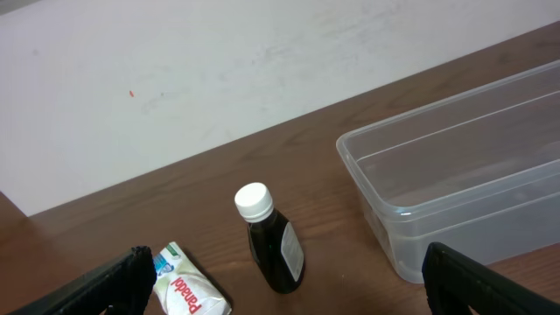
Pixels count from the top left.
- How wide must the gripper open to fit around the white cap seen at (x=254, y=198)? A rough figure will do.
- roughly 28 millimeters
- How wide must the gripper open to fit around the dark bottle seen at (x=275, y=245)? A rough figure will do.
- roughly 43 millimeters
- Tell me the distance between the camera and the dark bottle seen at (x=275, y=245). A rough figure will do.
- roughly 251 millimeters
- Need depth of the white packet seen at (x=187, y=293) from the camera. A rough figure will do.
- roughly 276 millimeters
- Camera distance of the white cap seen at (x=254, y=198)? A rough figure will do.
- roughly 237 millimeters
